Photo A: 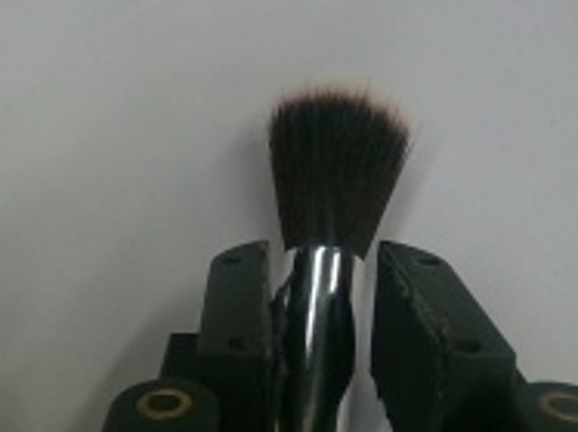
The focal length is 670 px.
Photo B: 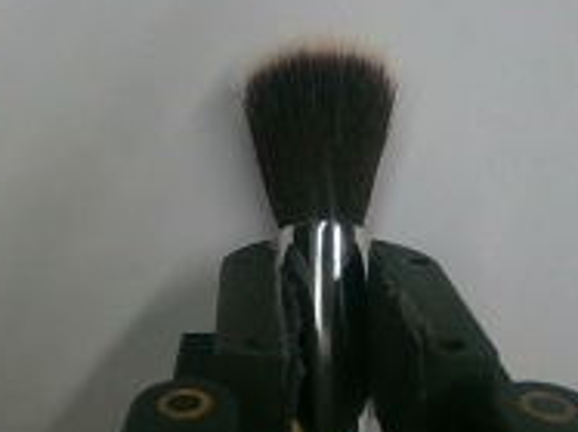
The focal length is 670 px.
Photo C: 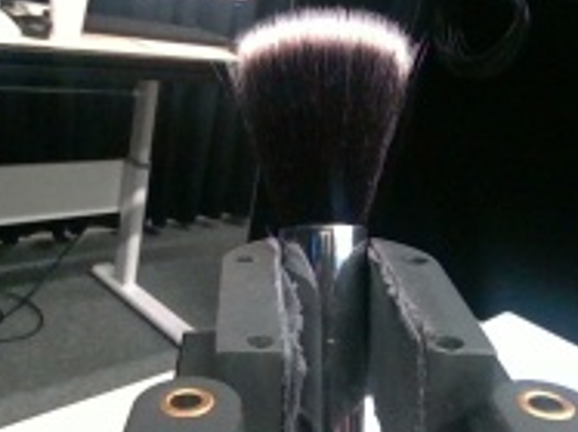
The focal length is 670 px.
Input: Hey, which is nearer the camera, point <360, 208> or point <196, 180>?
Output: point <360, 208>
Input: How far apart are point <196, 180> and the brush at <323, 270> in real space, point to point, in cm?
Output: approx. 234.8 cm
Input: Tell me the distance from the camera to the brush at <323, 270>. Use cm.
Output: approx. 9.9 cm
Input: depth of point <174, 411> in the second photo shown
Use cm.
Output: approx. 6.7 cm
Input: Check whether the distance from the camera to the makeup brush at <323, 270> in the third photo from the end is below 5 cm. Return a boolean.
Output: false
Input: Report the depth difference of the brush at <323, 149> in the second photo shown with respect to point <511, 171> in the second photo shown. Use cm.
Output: approx. -3.4 cm
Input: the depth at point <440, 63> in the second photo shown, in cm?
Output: approx. 13.7 cm
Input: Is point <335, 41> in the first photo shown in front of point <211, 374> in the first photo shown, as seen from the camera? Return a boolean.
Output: false
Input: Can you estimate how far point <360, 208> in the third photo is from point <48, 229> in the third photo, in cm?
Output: approx. 221.0 cm
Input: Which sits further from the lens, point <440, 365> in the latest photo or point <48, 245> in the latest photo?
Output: point <48, 245> in the latest photo
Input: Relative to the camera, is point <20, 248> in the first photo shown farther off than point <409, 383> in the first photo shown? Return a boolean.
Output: true
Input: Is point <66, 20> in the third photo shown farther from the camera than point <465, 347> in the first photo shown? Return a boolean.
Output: true
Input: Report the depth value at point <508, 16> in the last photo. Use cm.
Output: approx. 142.2 cm
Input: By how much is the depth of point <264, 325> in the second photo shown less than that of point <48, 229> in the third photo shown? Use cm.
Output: 208.4 cm
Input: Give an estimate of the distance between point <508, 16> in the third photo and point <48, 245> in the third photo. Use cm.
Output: approx. 151.9 cm
